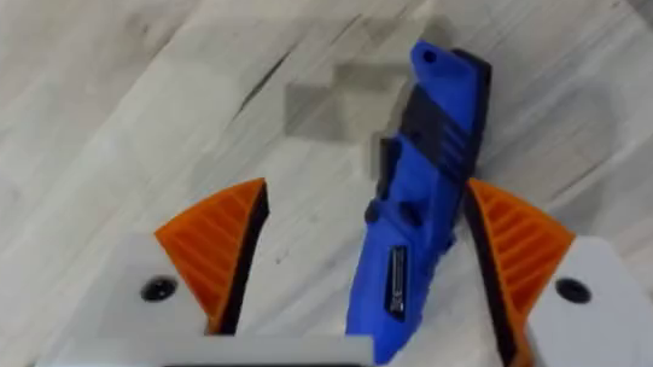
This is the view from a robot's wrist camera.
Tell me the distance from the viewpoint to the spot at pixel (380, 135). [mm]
278 mm.

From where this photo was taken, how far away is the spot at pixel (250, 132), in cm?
29.5 cm.

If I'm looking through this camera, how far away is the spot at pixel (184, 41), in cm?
28.1 cm.

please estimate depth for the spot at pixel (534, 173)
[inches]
10.5 in.

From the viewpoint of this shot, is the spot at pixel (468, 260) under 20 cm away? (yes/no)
No.

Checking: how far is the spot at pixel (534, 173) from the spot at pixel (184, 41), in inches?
9.2 in.

